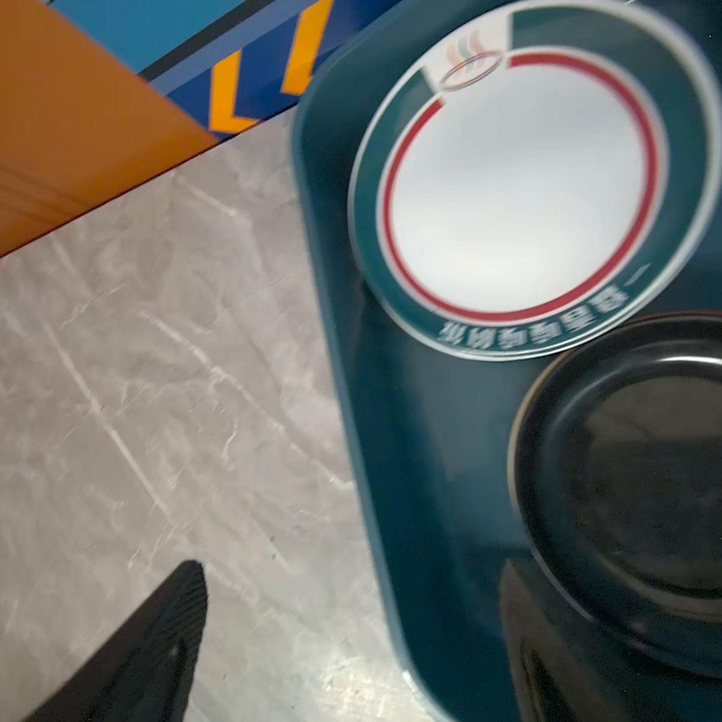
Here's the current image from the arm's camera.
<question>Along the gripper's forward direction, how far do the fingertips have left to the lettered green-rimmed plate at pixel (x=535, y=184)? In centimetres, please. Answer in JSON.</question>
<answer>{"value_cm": 18.0}</answer>
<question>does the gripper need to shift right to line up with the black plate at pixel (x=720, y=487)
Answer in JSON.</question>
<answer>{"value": true}</answer>
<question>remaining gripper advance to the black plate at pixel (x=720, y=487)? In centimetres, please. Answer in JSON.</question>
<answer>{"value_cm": 8.1}</answer>
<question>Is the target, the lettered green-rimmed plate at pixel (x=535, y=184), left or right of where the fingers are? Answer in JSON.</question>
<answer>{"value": "right"}</answer>
